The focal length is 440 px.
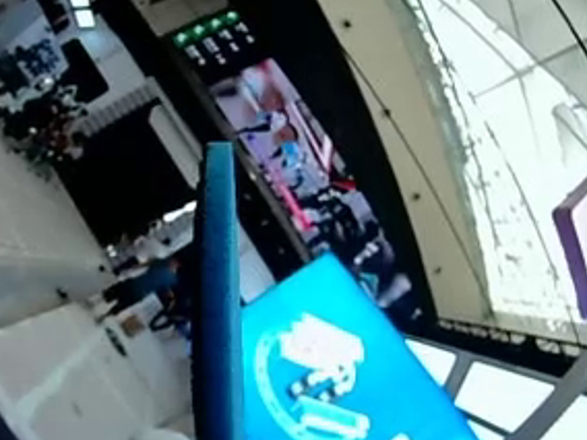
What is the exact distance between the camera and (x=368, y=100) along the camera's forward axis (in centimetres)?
684.7

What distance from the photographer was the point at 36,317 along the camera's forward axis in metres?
3.355

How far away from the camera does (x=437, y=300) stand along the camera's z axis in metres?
6.828

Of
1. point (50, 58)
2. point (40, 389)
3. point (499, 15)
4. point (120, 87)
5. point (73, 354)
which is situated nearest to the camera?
point (40, 389)

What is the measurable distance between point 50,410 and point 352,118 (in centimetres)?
636.0

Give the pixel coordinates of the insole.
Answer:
[226, 393]

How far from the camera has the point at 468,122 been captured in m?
6.304

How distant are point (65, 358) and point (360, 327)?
3134 millimetres

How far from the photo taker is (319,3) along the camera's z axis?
6426 millimetres

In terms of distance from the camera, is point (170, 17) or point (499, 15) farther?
point (170, 17)

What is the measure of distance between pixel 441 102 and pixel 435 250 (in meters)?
2.417

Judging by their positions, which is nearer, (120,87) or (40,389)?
(40,389)

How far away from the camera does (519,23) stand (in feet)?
16.586

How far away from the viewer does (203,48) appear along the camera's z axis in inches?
293.37

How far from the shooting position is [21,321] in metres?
3.008

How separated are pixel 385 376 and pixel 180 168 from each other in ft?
22.815

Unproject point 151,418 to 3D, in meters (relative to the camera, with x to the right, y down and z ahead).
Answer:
(-1.703, 2.389, 4.715)

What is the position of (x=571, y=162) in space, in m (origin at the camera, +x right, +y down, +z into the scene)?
(3.793, -0.953, 5.086)
